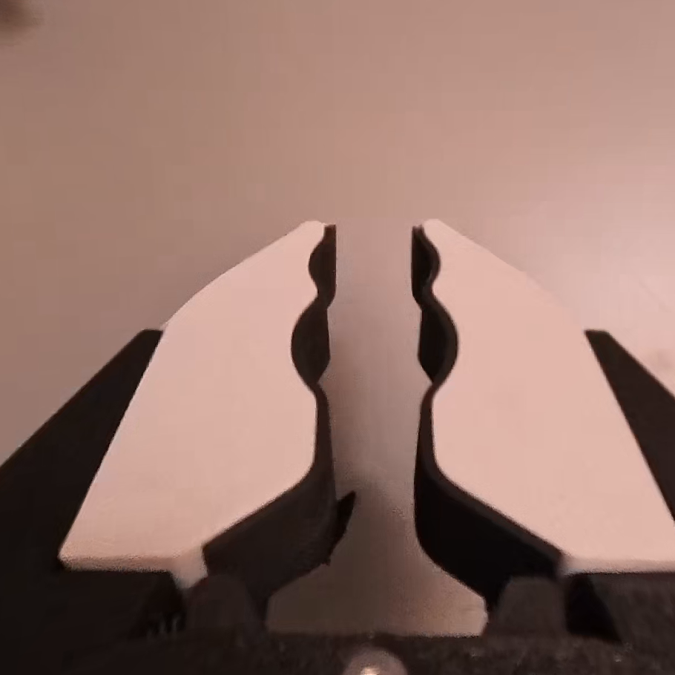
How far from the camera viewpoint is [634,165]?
0.663 feet

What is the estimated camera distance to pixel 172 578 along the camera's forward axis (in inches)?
2.64

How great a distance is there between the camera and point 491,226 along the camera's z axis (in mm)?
202

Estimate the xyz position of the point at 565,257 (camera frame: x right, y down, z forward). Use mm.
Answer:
(79, -29, 198)

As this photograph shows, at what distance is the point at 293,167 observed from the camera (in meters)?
0.21

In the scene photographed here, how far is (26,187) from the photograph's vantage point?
8.46 inches

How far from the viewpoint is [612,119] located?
205 millimetres

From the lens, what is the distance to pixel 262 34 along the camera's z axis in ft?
0.72

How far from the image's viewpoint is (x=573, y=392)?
8.3cm

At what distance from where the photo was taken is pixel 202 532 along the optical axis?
70 millimetres
